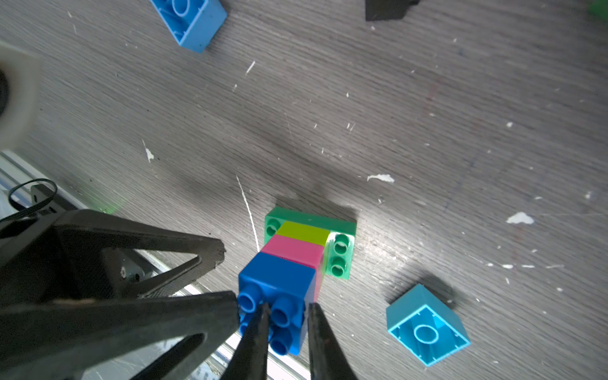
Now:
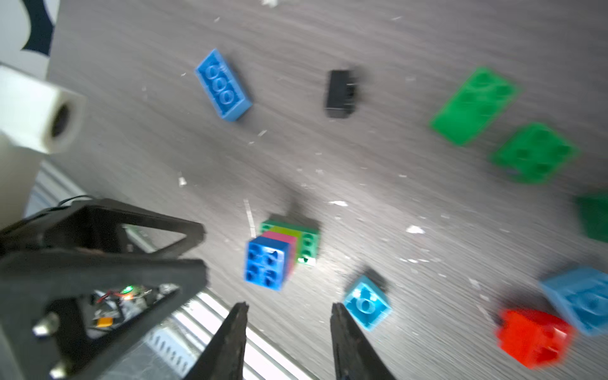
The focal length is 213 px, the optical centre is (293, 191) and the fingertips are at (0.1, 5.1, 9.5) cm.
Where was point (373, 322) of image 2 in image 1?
[436, 355]
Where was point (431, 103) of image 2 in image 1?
out of view
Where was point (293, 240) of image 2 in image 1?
[321, 253]
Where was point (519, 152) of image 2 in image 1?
out of view
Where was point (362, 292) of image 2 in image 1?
[421, 314]
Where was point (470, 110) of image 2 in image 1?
out of view
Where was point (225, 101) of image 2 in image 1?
[180, 11]
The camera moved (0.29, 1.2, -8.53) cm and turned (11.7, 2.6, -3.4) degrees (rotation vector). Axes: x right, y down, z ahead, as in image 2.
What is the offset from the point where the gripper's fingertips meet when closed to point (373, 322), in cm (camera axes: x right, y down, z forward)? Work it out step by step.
In image 1: (436, 355)
Lens distortion: small
Corrected for the turn = (436, 355) rotated by (-11.7, -2.6, 3.4) degrees = (438, 441)
Parallax in y = 441 - 322 = 119 px
Pixels from centre = 441 - 191 = 250 px
Depth = (focal length * move down - pixels from centre * move ahead) / parallax = (213 * 1.2 - 250 * (-8.53)) / 119 = (255.6 - (-2132.5)) / 119 = 2388.1 / 119 = 20.1 cm
Right of the camera: about 7.6 cm
Down from the camera: about 11.5 cm
From the fingertips = (right, down, depth) - fingertips = (7.6, 11.5, 20.1) - (0.1, 5.1, 9.5) = (7.5, 6.4, 10.6) cm
Would the fingertips close on that exact spot? no
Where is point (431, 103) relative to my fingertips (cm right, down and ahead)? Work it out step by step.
In image 1: out of view, so can't triangulate
Estimated depth: about 19.2 cm
Right of the camera: about 12.5 cm
Down from the camera: about -7.5 cm
From the fingertips = (right, down, depth) - fingertips = (12.5, -7.5, 19.2) - (0.1, 5.1, 9.5) = (12.4, -12.6, 9.7) cm
Would the fingertips close on that exact spot? no
